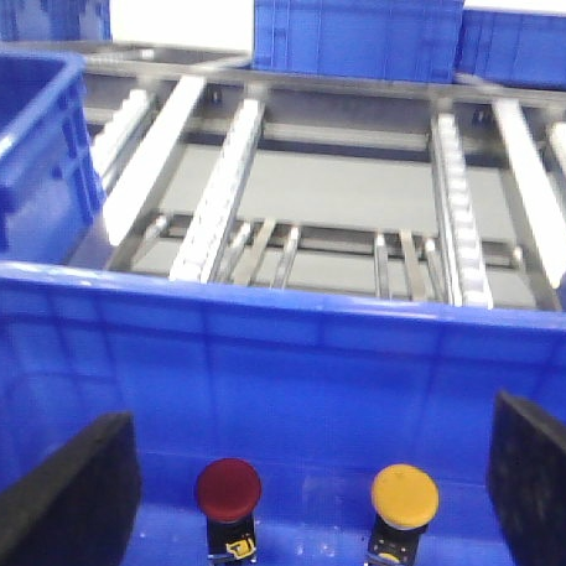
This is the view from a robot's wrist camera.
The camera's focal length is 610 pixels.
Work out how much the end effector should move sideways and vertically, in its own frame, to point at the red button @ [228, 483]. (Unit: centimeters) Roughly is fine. Move 5 centimeters left and 16 centimeters down.
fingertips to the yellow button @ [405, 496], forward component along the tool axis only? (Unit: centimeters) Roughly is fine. 19 centimeters ahead.
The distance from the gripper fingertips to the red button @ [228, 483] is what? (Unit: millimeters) 259 millimeters, roughly.
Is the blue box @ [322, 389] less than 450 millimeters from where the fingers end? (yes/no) yes
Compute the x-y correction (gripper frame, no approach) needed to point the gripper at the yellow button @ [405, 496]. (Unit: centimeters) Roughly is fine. Go 6 centimeters right and 17 centimeters down.
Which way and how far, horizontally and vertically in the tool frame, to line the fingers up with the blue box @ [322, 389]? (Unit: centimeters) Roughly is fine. It's 1 centimeter right and 13 centimeters down in the gripper's frame.
